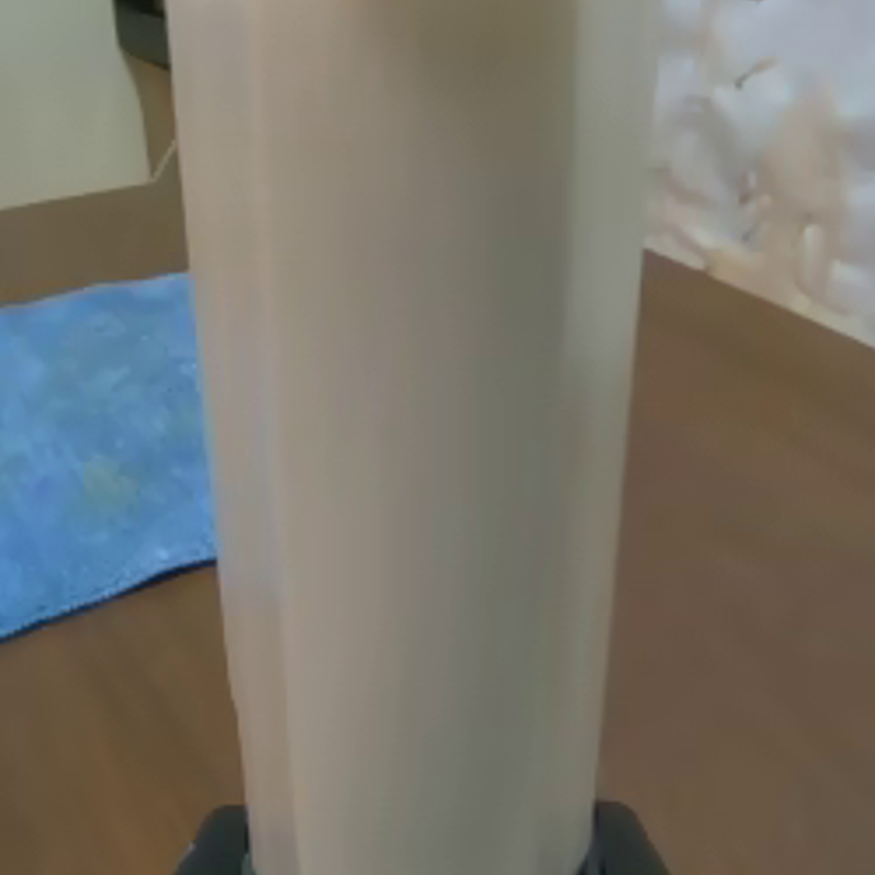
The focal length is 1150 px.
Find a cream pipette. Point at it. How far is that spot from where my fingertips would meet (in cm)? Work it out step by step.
Where the fingertips would meet: at (418, 824), depth ≈ 9.9 cm
Cream pipette: at (404, 463), depth ≈ 6.0 cm
Forward = object depth - fingertip depth = 6.0 - 9.9 = -3.9 cm
Right of the fingertips ≈ -0.1 cm
Down from the fingertips ≈ -3.1 cm
Straight-line distance = sqrt(forward^2 + right^2 + down^2) = sqrt((-3.9)^2 + (-0.1)^2 + (-3.1)^2) = 5.0 cm
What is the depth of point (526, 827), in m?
0.07
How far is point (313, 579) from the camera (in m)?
0.06
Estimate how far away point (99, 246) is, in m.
0.74
